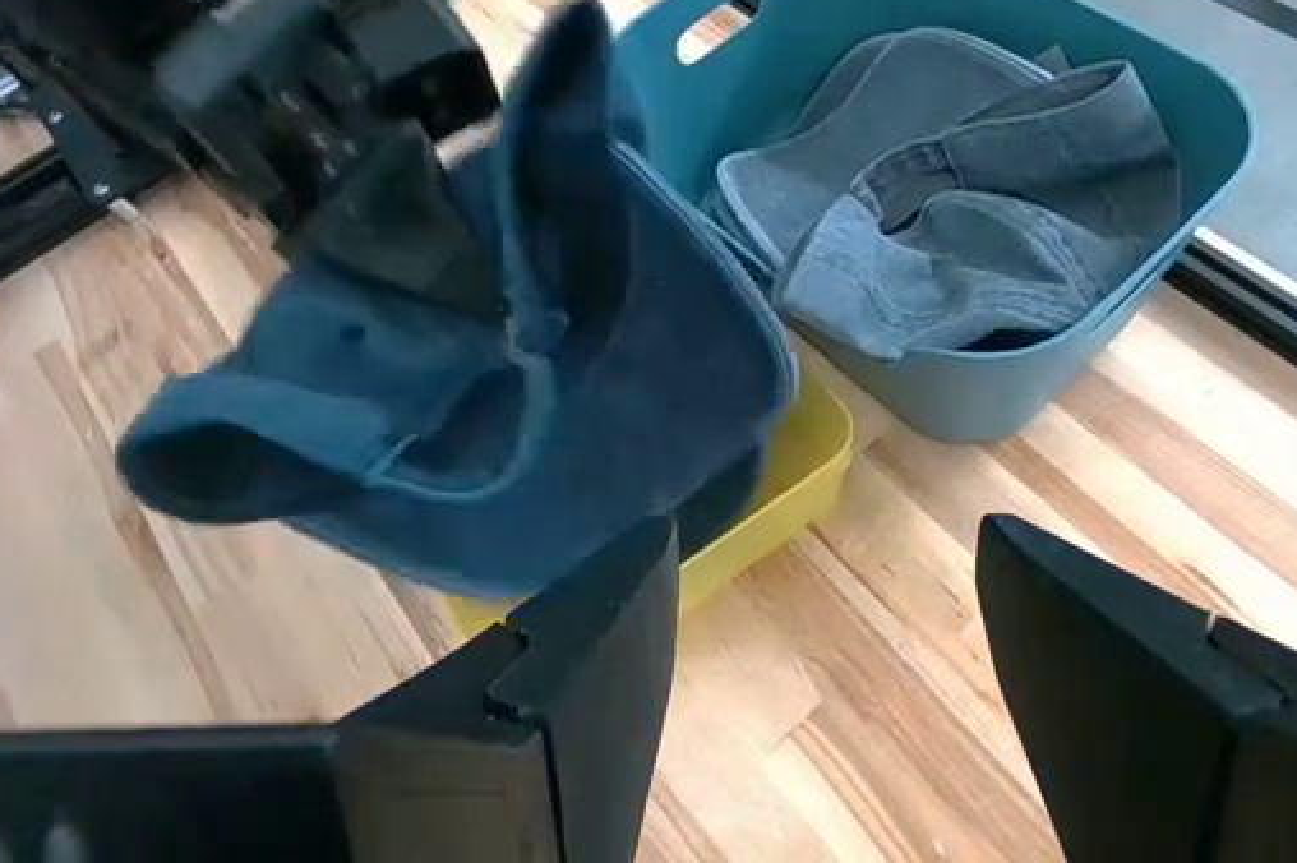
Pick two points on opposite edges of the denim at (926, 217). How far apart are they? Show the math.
Real size: about 17.8 cm
Edge pixels: (803, 320), (1113, 62)
Apparent size = sqrt((1113 - 803)^2 + (320 - 62)^2) = 403 px
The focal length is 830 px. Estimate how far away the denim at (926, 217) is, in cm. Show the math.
Distance from the camera = focal length * real size / apparent size = 830 * 17.8 / 403 = 36.7 cm
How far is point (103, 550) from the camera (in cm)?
45.9
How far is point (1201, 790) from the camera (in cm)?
6.2
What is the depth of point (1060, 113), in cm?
36.7
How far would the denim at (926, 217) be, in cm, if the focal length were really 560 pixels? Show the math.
Distance from the camera = focal length * real size / apparent size = 560 * 17.8 / 403 = 24.7 cm
